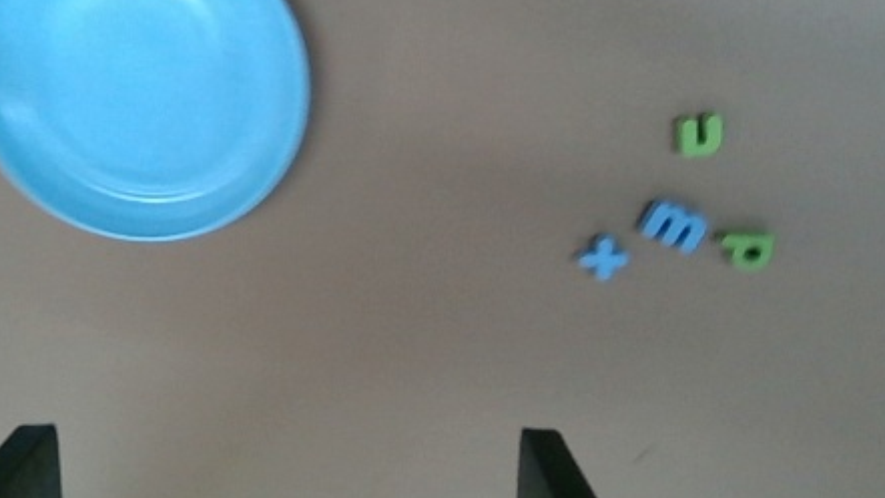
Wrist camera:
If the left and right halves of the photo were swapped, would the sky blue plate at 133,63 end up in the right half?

Yes.

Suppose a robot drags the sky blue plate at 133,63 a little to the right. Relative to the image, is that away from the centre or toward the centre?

Toward the centre.

